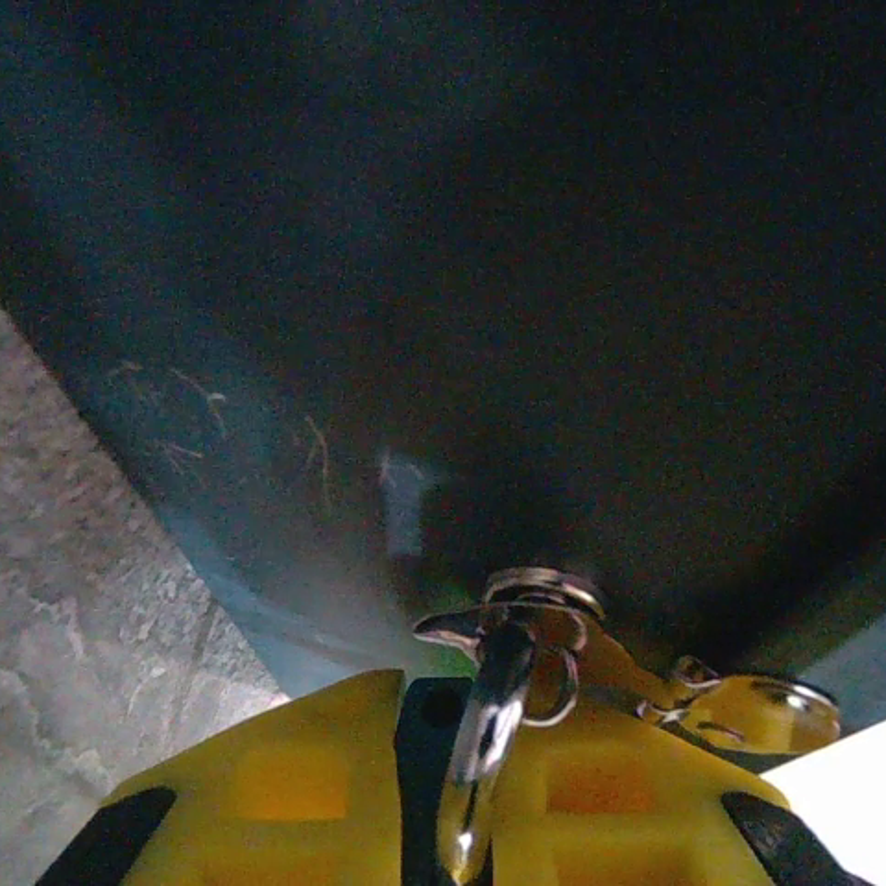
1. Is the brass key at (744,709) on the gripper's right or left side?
Right
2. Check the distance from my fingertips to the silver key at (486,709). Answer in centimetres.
3.5 cm
